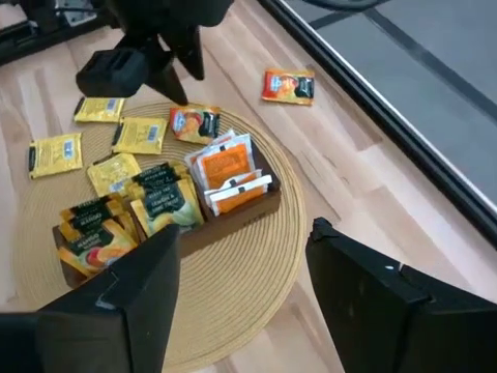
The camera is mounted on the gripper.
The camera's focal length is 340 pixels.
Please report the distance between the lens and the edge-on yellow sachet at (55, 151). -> 19.0 in
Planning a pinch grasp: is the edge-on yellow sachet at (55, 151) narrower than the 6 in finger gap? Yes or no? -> Yes
